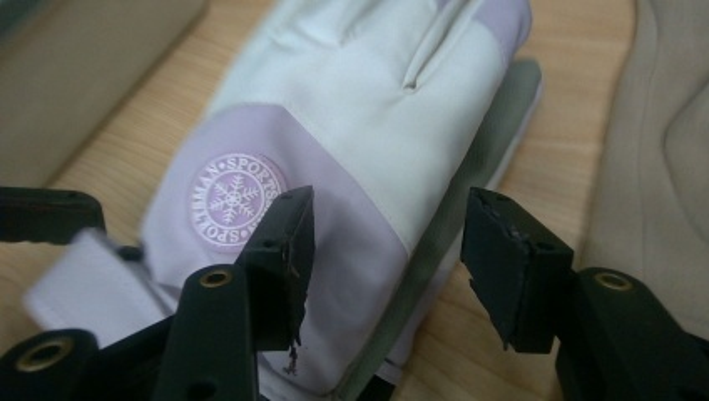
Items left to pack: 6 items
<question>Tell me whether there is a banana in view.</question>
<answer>No, there is no banana in view.</answer>
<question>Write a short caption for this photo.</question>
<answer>Black gripper jaws are poised over white and lilac gloves on a wooden surface.</answer>
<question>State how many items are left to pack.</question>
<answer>6 items</answer>
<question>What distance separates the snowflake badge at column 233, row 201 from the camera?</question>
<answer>~9.8 cm</answer>
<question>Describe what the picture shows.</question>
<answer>A close-up view past black gripper jaws shows white and lilac sports gloves with a round logo, lying on a light wood-grain surface with beige objects on either side.</answer>
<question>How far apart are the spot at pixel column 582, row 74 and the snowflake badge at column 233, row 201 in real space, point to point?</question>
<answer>~16.7 cm</answer>
